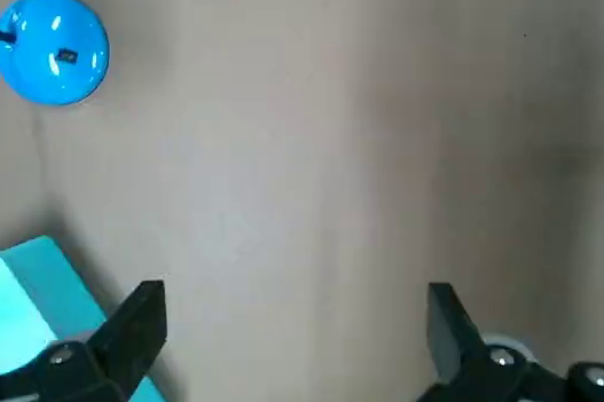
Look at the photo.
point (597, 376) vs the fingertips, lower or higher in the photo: lower
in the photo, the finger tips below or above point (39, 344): above
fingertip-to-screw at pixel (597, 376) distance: 9.3 centimeters
